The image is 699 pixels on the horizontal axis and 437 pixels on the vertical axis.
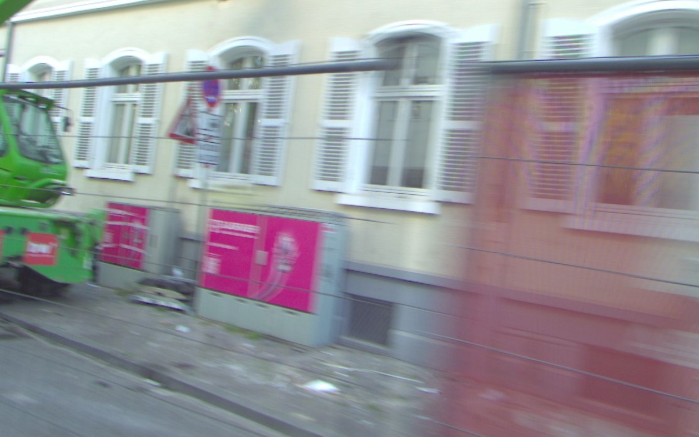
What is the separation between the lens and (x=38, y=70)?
1172 centimetres

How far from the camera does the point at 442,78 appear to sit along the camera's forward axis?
5.51 ft

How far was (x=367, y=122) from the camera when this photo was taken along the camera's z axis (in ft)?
23.9

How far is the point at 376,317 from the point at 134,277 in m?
4.13

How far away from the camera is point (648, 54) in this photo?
120 cm

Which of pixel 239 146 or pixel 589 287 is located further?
pixel 239 146

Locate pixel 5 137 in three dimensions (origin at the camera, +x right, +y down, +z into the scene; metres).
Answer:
(-4.79, -1.08, 7.66)

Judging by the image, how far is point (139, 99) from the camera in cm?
1001

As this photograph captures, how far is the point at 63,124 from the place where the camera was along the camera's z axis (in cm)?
883

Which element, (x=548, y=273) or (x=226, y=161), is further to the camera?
(x=226, y=161)

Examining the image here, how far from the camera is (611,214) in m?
1.42

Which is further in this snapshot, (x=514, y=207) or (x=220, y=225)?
(x=220, y=225)

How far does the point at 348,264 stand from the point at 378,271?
437mm

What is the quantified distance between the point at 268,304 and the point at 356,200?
169 centimetres

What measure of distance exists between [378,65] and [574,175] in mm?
682

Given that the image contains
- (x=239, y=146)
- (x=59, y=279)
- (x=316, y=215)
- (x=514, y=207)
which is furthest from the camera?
(x=239, y=146)

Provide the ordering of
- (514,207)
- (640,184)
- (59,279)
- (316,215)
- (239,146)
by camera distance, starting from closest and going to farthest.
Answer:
1. (640,184)
2. (514,207)
3. (316,215)
4. (59,279)
5. (239,146)

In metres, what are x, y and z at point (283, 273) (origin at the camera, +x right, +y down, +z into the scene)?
(-0.83, 0.66, 6.82)

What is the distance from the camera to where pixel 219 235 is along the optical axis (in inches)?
295

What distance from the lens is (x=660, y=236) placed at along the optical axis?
53.0 inches

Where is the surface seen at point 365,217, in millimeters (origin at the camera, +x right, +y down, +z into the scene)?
(201, -9, 7093)

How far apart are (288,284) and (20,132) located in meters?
4.53

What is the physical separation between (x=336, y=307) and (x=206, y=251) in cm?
205
